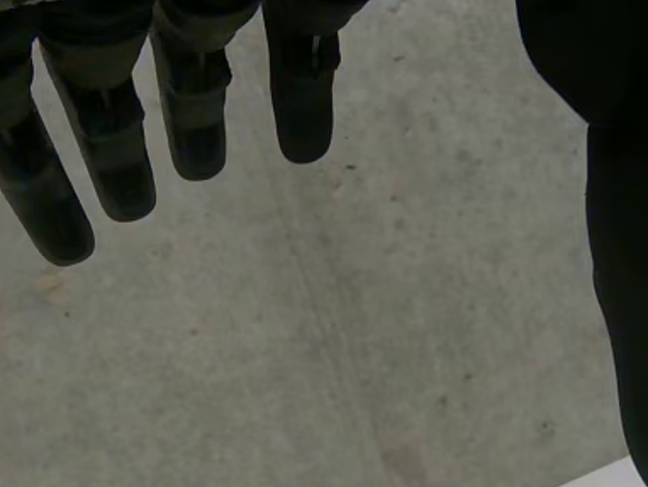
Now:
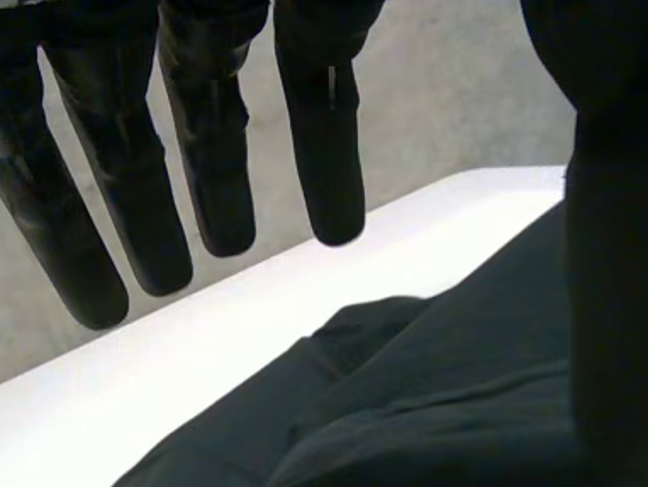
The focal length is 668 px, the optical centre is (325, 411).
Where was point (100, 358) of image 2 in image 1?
out of view
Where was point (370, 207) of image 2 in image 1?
out of view
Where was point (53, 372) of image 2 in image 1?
out of view
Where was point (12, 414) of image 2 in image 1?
out of view
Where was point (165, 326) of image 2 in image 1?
out of view
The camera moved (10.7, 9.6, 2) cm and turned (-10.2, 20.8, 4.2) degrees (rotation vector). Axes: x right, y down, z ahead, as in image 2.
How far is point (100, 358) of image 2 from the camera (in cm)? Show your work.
Match in image 1: out of view, so can't triangulate
Depth by eye: about 69.8 cm
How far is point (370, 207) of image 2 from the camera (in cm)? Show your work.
Match in image 1: out of view, so can't triangulate
Depth by eye: about 94.4 cm
